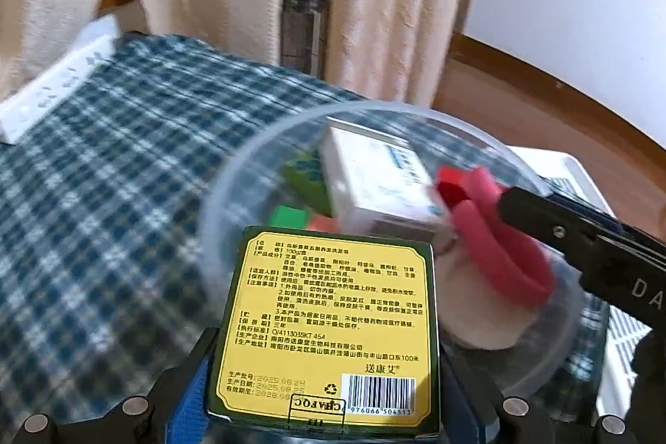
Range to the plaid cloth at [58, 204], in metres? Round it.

0.23

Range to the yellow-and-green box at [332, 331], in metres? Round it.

0.10

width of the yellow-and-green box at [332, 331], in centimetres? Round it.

6

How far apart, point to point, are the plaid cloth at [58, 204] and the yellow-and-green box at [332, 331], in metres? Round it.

0.25

